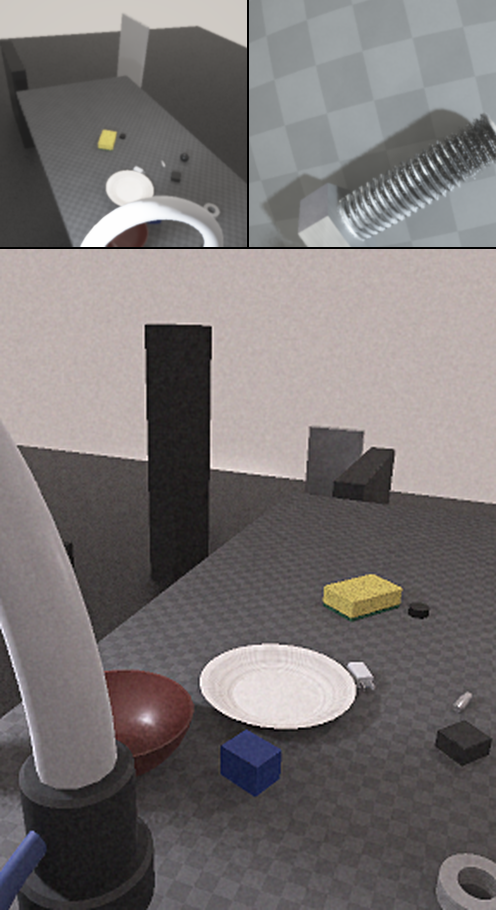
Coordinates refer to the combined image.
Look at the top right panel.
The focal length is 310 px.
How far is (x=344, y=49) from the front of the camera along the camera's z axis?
10.4 centimetres

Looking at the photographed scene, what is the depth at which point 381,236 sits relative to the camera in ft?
0.353

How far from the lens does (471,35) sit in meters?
0.096

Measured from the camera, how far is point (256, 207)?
0.117 metres

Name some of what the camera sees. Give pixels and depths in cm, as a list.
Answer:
- bolt (392, 196): 8.6 cm

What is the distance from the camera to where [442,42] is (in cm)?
9.8

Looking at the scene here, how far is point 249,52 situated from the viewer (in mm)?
112
